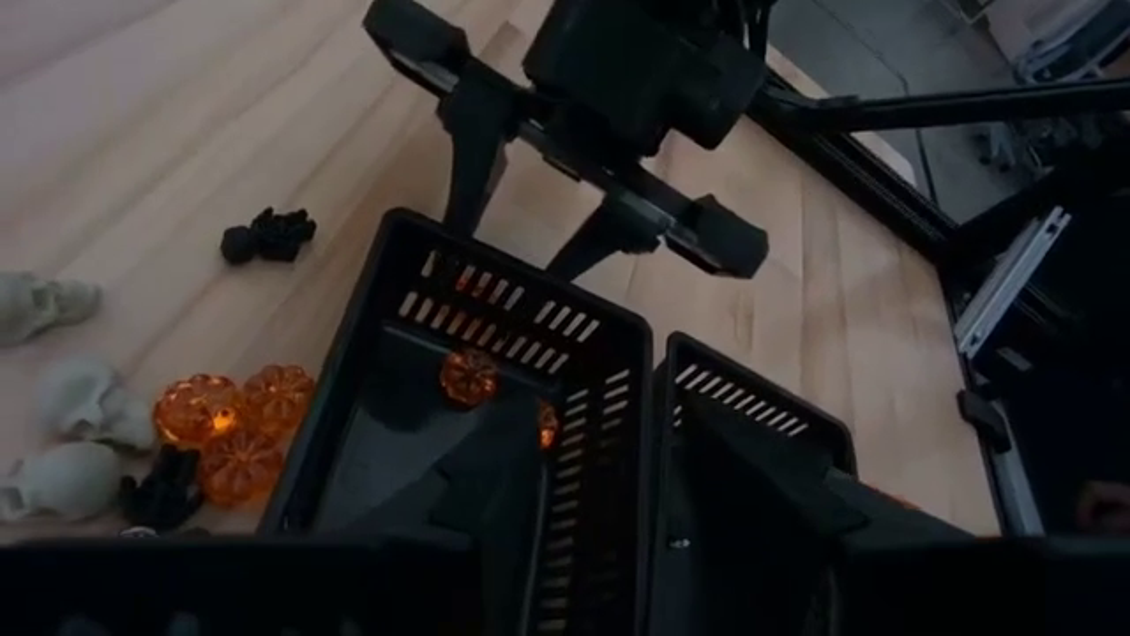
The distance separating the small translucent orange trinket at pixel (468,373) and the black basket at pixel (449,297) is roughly 3 centimeters.
